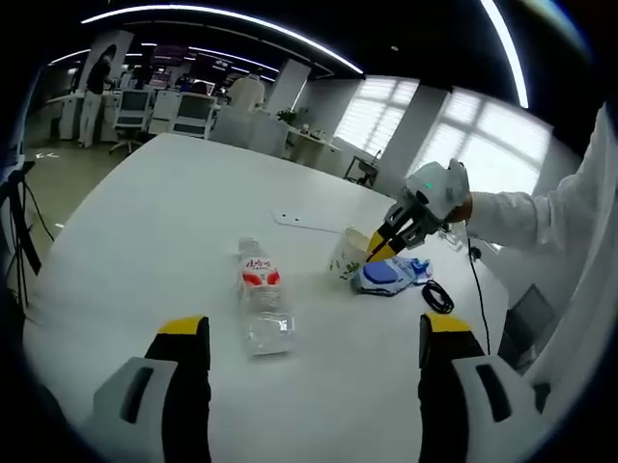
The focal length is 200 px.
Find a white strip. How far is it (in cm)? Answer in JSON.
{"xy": [357, 69], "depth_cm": 349.3}
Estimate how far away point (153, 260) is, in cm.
22.0
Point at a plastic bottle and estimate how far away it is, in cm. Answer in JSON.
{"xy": [266, 317], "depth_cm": 19.9}
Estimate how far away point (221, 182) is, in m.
0.504
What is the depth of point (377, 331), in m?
0.304
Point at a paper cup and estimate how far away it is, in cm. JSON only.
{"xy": [351, 255], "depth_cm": 32.3}
